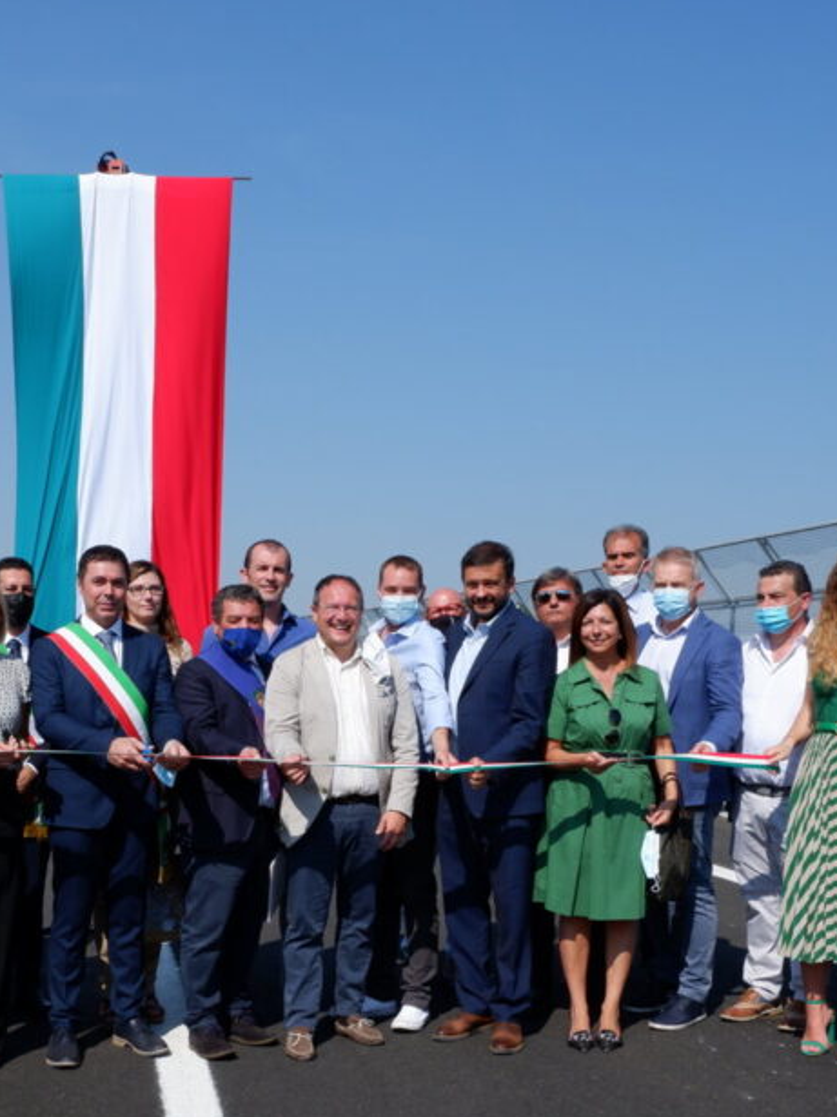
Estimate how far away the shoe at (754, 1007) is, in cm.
582.7
